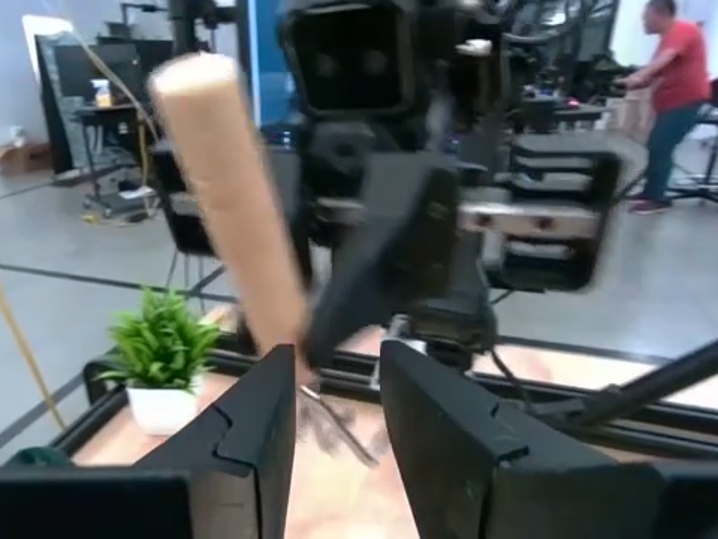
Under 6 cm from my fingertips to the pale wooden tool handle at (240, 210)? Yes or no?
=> Yes
